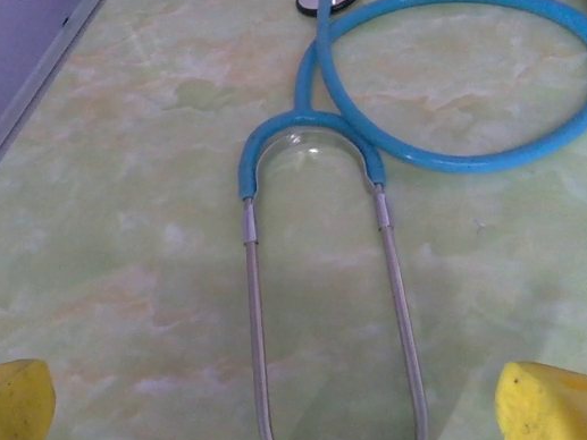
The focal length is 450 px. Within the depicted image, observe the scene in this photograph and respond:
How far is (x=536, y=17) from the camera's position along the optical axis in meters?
0.257

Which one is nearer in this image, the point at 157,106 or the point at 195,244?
the point at 195,244

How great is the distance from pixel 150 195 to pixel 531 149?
184 mm

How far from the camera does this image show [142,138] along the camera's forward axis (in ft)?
0.839

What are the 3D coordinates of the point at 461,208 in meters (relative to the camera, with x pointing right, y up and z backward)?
(0.073, 0.005, -0.198)

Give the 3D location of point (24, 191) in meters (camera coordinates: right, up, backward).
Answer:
(-0.155, 0.017, -0.247)

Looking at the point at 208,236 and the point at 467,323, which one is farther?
the point at 208,236

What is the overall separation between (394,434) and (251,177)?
0.401 feet

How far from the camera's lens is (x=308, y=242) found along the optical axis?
0.198 m

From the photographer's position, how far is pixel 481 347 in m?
0.165

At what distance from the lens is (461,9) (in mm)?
272

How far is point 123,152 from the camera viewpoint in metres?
0.251

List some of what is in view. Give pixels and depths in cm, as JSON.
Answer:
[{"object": "blue stethoscope", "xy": [460, 162], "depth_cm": 20.3}]

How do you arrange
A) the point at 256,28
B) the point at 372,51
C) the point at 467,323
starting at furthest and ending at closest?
the point at 256,28 > the point at 372,51 > the point at 467,323

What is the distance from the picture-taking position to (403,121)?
23.0 centimetres

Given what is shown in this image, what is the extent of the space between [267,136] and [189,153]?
0.155 ft

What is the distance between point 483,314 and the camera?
17.2cm

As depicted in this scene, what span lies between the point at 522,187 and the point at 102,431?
20.1 centimetres
